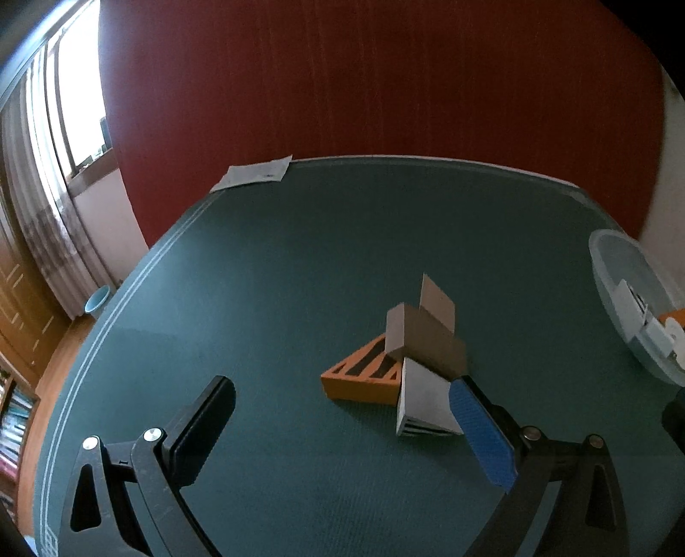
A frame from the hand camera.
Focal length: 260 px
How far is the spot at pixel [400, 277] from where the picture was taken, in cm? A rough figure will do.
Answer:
~21 centimeters
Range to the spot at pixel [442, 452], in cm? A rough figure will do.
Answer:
~11 centimeters
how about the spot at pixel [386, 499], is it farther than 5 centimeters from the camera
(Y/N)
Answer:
Y
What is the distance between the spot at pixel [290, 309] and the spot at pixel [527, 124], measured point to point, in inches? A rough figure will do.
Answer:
~23 inches
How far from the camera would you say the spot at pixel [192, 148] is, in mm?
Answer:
~467 millimeters
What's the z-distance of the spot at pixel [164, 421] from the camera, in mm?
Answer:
~130 millimeters
